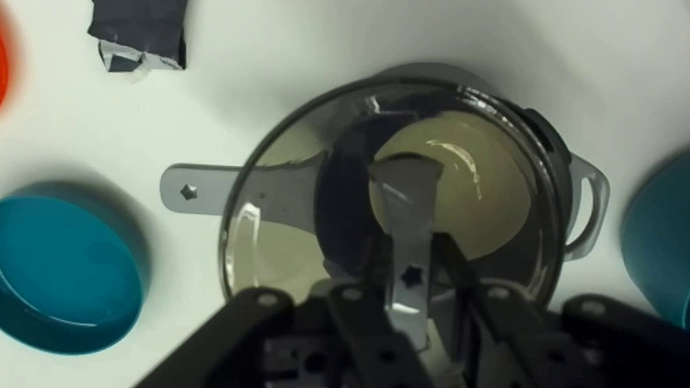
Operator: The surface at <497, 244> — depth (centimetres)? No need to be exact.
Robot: 20 centimetres
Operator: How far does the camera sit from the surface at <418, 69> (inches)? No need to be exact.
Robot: 12 inches
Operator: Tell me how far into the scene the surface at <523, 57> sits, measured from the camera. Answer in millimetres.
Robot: 307 millimetres
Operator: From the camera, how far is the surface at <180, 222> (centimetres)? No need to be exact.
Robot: 35 centimetres
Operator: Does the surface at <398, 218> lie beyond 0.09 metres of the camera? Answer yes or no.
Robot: yes
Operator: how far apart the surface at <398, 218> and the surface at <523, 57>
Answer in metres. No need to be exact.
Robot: 0.18 metres
